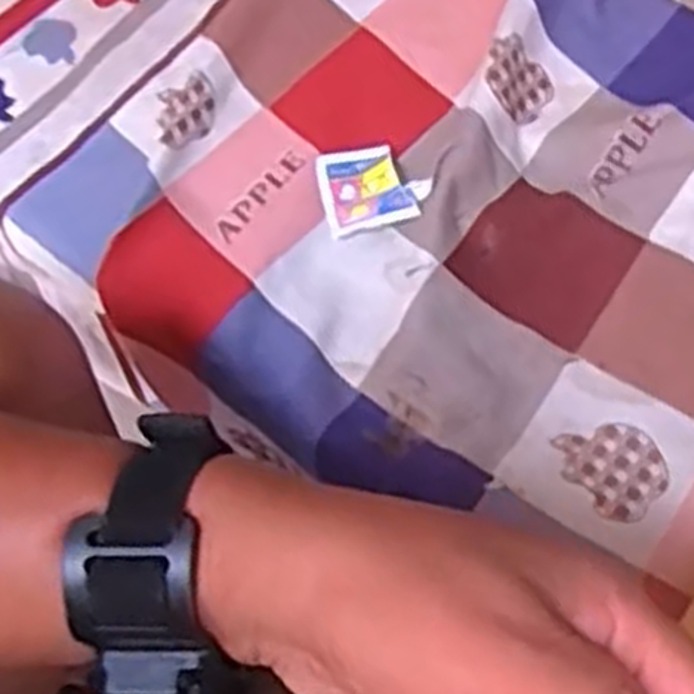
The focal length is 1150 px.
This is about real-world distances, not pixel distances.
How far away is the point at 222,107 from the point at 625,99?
0.210m

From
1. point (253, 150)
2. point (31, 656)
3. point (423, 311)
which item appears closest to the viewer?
point (31, 656)

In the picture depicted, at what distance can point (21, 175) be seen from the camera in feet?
2.009

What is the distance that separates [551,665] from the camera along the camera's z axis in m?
0.285

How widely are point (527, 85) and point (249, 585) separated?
1.189 ft

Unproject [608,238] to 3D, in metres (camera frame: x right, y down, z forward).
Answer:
(0.128, -0.053, 0.550)

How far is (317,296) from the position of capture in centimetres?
56.1

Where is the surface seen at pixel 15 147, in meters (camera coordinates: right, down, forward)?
(-0.170, -0.105, 0.620)

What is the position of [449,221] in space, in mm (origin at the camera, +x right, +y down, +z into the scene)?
(50, -61, 555)

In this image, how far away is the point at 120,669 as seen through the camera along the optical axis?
0.332 metres

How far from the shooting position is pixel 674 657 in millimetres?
303

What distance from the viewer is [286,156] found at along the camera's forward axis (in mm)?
594

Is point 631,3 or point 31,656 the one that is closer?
point 31,656

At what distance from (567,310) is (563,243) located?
3.6 cm

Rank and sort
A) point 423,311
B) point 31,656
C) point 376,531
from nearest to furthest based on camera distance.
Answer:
1. point 376,531
2. point 31,656
3. point 423,311

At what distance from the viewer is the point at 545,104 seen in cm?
59.1

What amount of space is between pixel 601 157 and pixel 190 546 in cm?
33.7

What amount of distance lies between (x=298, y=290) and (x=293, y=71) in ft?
0.447

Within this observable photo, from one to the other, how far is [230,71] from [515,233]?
18.2 centimetres

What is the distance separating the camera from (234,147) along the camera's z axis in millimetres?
604

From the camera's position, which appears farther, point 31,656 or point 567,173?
point 567,173

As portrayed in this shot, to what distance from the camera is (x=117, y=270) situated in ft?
1.886

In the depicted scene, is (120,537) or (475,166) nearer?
(120,537)
